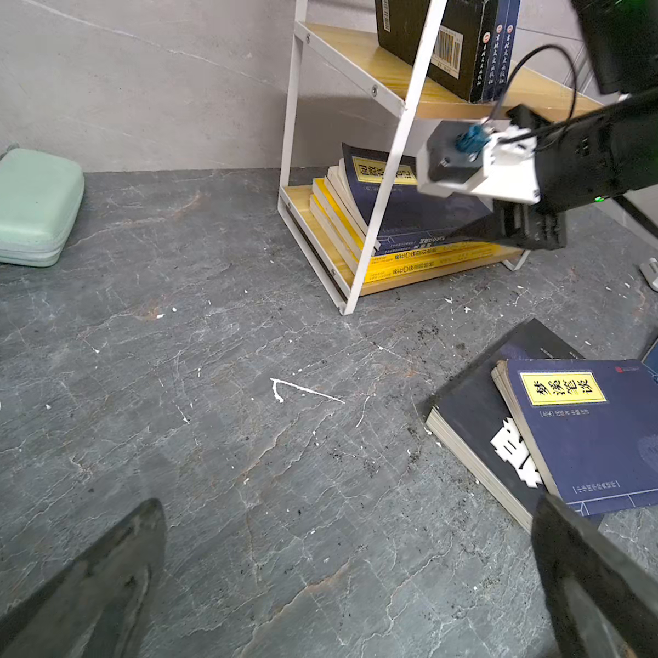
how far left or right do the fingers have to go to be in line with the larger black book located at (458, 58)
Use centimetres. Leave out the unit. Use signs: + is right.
+8.8

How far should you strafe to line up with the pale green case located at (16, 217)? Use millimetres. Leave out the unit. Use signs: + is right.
-307

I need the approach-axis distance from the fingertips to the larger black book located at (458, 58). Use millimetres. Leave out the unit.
277

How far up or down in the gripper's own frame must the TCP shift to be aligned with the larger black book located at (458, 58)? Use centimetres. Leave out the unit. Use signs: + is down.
-12.5

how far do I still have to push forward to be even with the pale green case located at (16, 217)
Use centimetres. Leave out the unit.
28.6

